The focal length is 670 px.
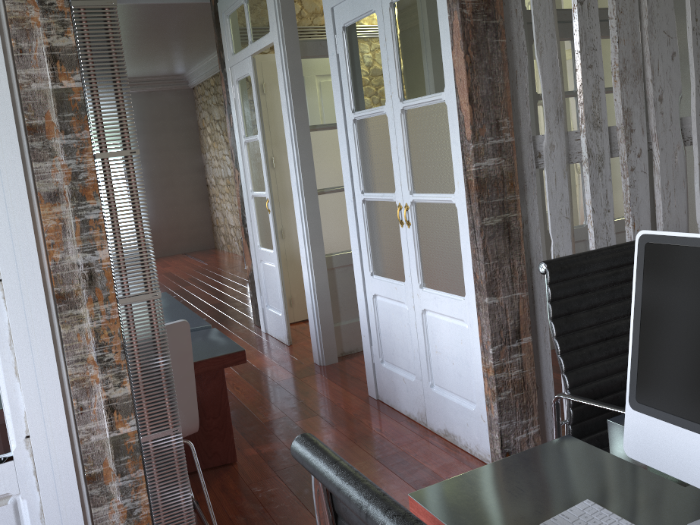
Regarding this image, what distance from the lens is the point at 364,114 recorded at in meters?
3.41

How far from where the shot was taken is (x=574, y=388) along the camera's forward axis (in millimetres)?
1990

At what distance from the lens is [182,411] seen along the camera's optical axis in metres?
2.40

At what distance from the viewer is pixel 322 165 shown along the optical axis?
455cm

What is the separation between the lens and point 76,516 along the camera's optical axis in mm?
1874

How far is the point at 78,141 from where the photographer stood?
5.78 feet

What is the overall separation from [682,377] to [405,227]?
7.03ft

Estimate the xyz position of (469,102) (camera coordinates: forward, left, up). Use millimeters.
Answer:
(2183, -390, 524)

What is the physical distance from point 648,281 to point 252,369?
3.76m

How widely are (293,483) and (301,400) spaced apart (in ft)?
3.26

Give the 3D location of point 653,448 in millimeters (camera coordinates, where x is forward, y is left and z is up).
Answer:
(1209, -535, -327)

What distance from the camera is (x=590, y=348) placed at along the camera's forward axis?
80.6 inches

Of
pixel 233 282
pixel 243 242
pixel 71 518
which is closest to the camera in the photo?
pixel 71 518

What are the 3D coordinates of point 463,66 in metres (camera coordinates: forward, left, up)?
(2.17, -0.37, 0.64)

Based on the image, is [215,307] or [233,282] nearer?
[215,307]

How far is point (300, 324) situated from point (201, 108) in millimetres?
6472

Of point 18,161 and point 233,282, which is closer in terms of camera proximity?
point 18,161

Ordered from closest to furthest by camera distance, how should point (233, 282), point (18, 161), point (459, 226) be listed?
point (18, 161), point (459, 226), point (233, 282)

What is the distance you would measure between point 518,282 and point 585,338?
0.36 metres

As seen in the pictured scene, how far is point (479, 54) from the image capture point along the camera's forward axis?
218cm

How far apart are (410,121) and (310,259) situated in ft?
5.37

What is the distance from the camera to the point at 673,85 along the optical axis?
8.69ft

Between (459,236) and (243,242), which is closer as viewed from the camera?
(459,236)
